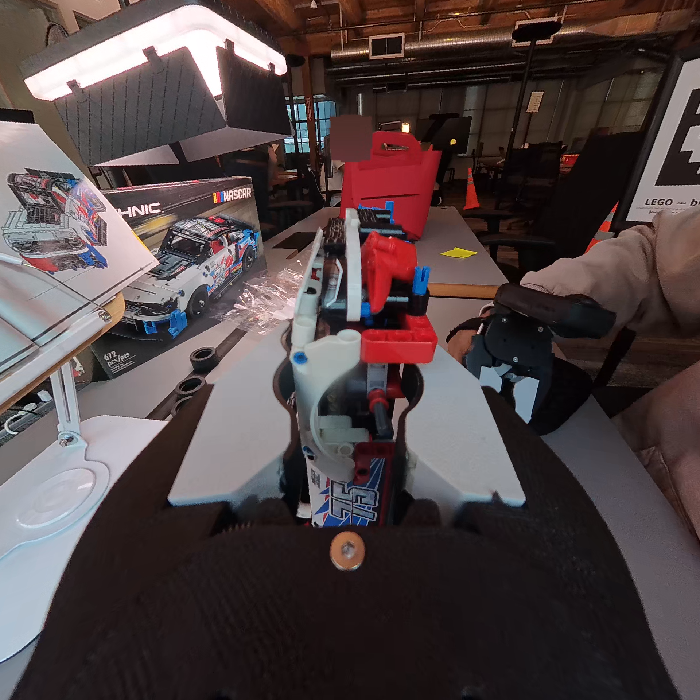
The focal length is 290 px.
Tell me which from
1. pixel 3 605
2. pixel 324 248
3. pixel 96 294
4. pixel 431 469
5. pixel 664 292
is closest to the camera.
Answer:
pixel 431 469

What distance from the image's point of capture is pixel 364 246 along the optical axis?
0.110 meters

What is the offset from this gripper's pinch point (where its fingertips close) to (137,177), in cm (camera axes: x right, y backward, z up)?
(-38.9, -38.6, 30.2)

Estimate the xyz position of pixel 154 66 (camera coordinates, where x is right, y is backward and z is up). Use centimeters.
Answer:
(-21.3, -31.9, 30.8)

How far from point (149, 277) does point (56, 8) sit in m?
5.164

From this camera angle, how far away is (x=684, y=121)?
541 millimetres

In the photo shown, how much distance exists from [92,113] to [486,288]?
0.716 m

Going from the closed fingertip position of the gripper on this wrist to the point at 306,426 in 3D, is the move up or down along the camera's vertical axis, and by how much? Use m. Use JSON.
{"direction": "down", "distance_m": 0.045}

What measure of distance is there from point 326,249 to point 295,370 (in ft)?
0.151

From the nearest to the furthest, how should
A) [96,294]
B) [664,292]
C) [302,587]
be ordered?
[302,587] → [96,294] → [664,292]

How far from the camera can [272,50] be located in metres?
0.401

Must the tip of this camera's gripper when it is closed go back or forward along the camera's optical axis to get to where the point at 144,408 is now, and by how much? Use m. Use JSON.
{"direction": "forward", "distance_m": 0.270}

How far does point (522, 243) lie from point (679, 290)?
710 mm

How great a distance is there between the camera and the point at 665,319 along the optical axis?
14.77 inches

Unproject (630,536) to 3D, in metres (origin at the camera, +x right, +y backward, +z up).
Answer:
(0.252, -0.264, -0.168)

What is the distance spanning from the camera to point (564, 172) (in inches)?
150.73

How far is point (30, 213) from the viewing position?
0.962 ft

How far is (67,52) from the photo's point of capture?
32.7 centimetres

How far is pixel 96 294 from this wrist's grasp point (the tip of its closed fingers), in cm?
32.0

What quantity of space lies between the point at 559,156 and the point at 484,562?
4924mm

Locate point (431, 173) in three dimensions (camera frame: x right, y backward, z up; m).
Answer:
(0.258, -0.929, 0.557)

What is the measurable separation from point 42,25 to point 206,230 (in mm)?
5106

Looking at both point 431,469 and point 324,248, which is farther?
point 324,248

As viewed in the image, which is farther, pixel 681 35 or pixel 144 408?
pixel 681 35

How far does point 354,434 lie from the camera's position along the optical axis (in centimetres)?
12.0

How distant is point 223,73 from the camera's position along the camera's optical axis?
32.2 cm
